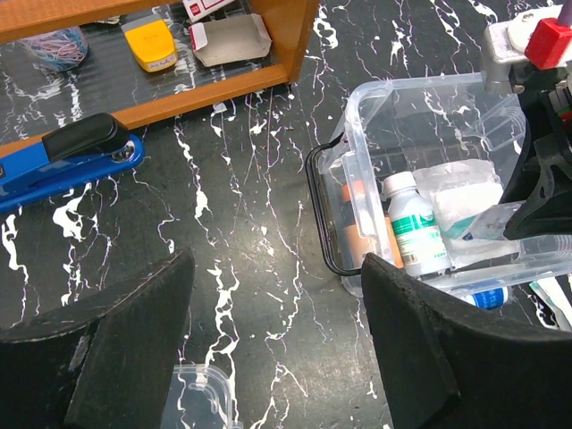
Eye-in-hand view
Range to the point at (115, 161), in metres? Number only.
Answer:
0.340
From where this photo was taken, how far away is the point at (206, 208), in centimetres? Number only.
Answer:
34.9
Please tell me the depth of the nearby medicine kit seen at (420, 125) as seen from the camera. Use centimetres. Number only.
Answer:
34.7
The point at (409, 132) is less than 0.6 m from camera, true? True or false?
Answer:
true
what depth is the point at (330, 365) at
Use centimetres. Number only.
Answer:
33.0
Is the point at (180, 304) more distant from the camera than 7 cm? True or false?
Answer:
true
